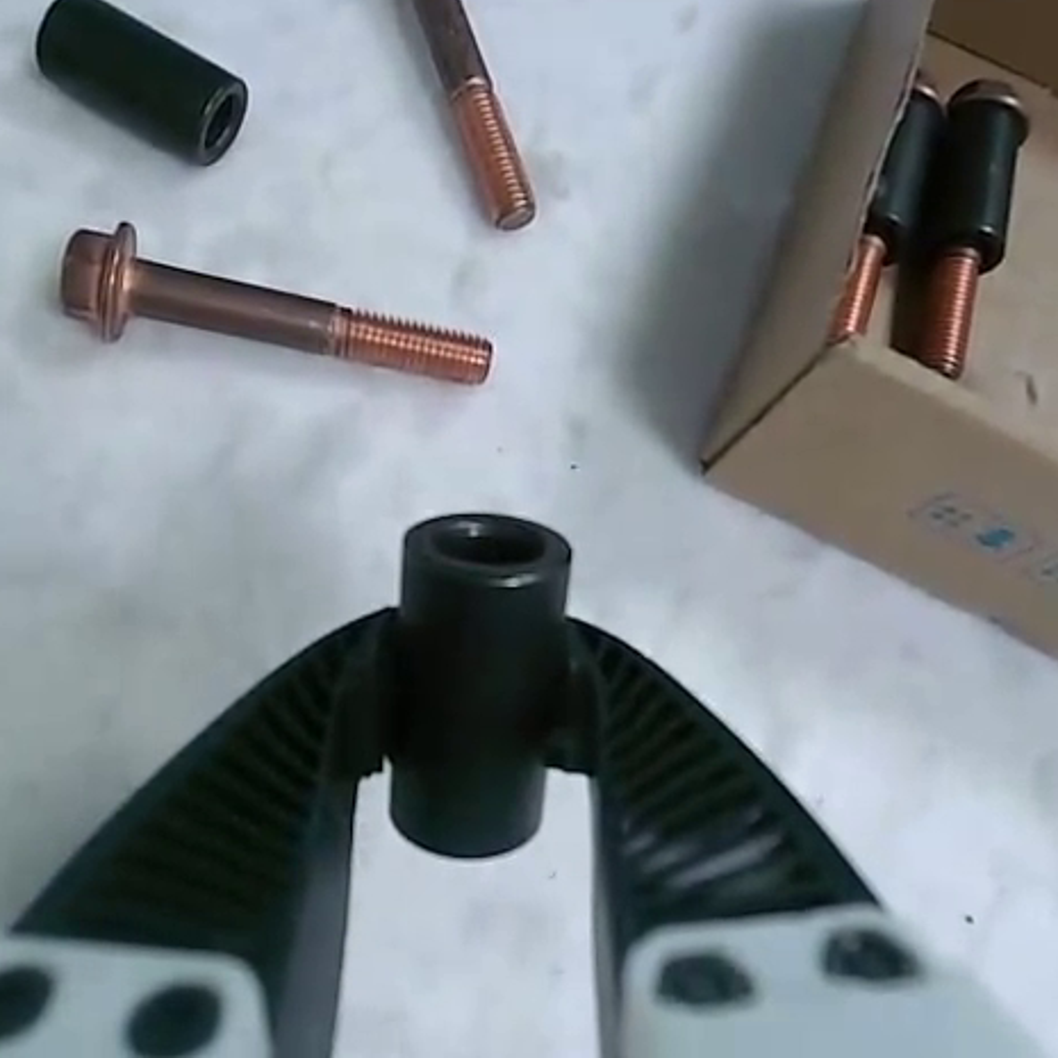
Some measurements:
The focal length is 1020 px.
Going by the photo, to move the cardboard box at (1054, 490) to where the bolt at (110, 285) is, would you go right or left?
left
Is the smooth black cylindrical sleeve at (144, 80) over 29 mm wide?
no
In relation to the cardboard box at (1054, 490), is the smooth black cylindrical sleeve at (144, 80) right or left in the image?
left
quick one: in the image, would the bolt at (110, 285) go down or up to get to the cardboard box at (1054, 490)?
down
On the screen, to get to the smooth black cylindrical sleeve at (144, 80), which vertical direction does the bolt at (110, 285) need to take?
up
